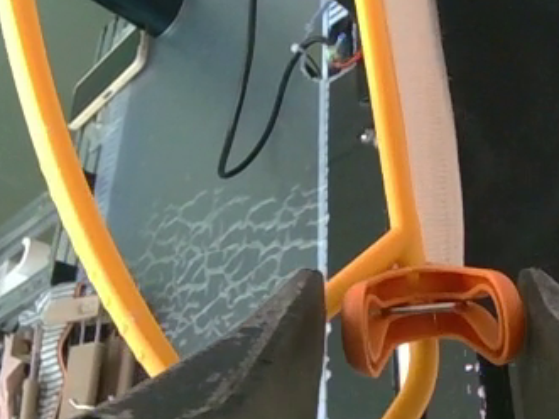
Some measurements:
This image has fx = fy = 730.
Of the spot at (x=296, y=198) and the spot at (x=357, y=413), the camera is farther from the spot at (x=296, y=198).
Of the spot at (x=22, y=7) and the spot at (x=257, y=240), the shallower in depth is the spot at (x=22, y=7).
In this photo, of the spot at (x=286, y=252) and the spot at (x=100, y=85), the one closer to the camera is the spot at (x=286, y=252).
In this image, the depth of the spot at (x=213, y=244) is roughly 66 centimetres.
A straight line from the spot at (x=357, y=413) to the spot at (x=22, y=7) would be 34 centimetres long.
